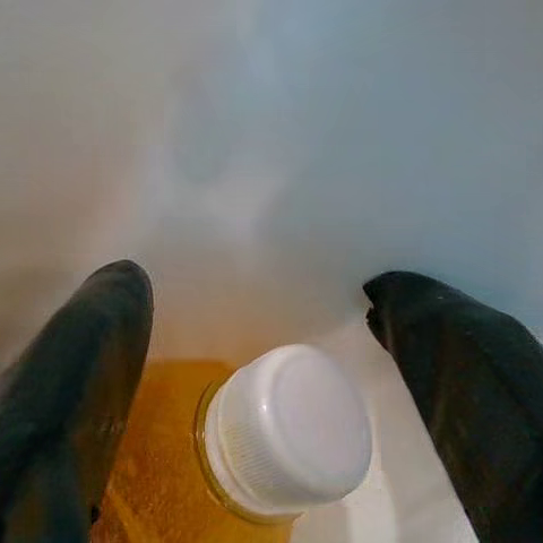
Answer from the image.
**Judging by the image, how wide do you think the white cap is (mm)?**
31 millimeters

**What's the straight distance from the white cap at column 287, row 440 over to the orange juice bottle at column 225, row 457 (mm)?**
14 millimeters

